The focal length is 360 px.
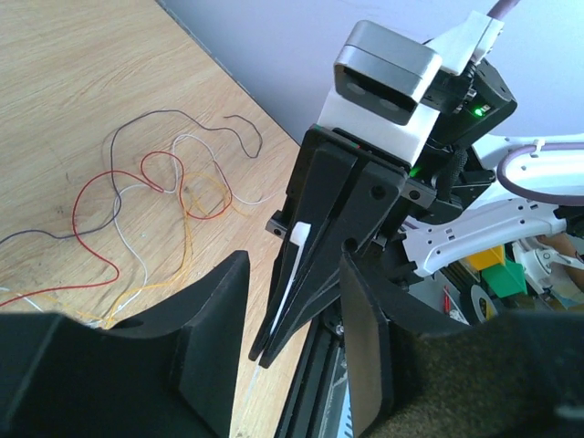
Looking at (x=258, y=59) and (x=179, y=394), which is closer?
(x=179, y=394)

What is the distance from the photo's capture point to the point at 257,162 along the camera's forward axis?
2.123 ft

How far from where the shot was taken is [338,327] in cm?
57.0

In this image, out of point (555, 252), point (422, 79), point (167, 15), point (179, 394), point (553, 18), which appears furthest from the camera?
point (555, 252)

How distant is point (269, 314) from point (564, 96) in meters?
0.668

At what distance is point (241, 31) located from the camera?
27.96 inches

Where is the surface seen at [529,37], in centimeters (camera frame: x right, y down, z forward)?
(37.7, -28.9, 56.1)

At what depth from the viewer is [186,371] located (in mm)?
65

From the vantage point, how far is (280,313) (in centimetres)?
19.8

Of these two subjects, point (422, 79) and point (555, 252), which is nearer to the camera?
point (422, 79)

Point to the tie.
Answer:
(298, 239)

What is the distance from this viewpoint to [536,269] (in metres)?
1.425

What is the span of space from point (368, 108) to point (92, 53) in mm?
507

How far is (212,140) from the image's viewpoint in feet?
1.948

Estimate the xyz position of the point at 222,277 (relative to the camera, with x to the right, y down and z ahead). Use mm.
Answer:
(-21, 18, 109)

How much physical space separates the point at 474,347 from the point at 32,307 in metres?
0.395

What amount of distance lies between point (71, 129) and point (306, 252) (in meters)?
0.391

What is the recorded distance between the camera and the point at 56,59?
1.532ft
